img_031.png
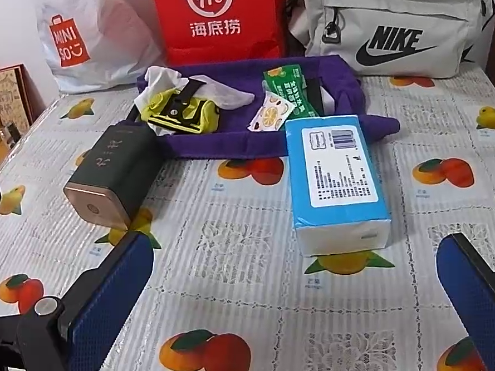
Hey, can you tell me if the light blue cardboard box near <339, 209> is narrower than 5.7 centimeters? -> no
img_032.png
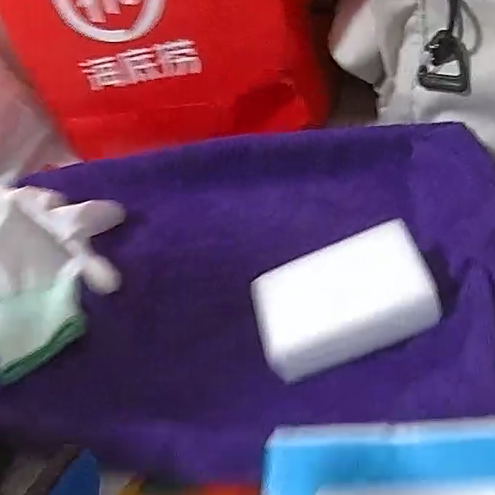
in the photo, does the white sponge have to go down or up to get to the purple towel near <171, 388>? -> down
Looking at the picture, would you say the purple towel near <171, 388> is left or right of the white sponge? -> left
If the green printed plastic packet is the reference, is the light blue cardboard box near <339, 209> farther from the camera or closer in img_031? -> closer
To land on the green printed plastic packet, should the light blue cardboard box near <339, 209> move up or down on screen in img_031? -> up
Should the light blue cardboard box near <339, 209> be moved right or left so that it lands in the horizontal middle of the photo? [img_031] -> left
